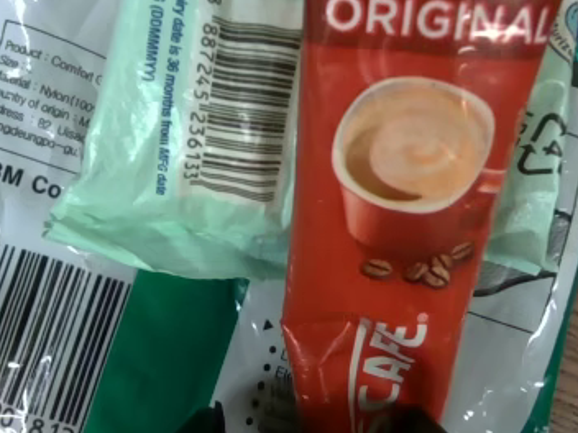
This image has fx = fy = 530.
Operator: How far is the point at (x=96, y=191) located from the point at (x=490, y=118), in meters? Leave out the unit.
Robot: 0.053
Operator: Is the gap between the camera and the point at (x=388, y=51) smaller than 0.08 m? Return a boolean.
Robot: true
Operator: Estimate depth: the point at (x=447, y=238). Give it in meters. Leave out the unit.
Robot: 0.067
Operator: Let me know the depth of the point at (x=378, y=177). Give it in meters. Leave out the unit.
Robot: 0.065
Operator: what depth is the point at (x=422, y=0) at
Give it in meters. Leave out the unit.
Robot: 0.060
